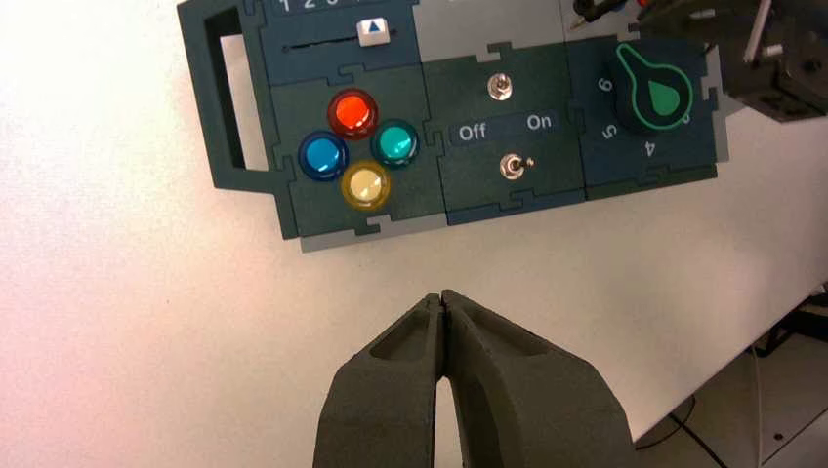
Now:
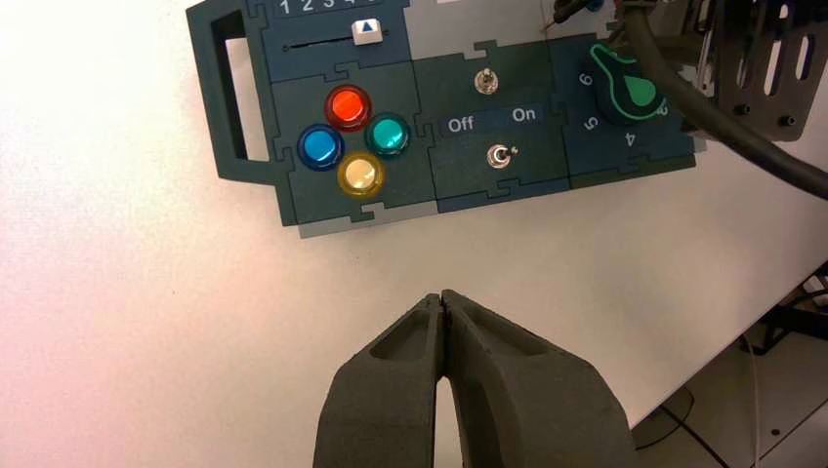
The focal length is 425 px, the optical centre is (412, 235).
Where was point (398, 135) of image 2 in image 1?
[406, 143]
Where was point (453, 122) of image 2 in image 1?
[464, 129]
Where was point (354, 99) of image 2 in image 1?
[359, 105]
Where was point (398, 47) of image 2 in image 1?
[407, 48]
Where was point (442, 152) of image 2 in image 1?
[452, 162]
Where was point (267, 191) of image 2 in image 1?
[266, 200]
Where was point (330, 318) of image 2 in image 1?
[331, 328]
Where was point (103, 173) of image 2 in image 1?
[92, 176]
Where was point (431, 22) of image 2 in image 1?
[441, 22]
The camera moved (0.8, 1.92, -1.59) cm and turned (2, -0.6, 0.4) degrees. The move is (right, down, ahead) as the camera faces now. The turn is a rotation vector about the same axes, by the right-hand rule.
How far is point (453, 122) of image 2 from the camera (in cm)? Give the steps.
In image 1: (464, 129)
Lens distortion: small
Corrected for the turn = (464, 129) rotated by (-2, 0.6, -0.4) degrees = (467, 144)
Disparity in y = 144 - 122 = 22 px
Pixels from centre = 144 - 235 = -91 px
Depth = (focal length * move down - pixels from centre * move ahead) / disparity = (425 * 1.92 - (-91) * (-1.59)) / 22 = (816 - 144.69) / 22 = 671.31 / 22 = 30.5 cm
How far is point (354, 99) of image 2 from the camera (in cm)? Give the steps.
In image 1: (359, 105)
Lens distortion: small
Corrected for the turn = (359, 105) rotated by (-2, 0.6, -0.4) degrees = (363, 122)
Disparity in y = 122 - 99 = 23 px
Pixels from centre = 122 - 235 = -113 px
Depth = (focal length * move down - pixels from centre * move ahead) / disparity = (425 * 1.92 - (-113) * (-1.59)) / 23 = (816 - 179.67) / 23 = 636.33 / 23 = 27.7 cm
